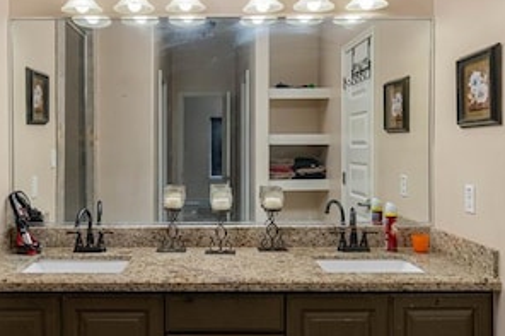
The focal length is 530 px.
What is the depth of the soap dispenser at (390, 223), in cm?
266.8
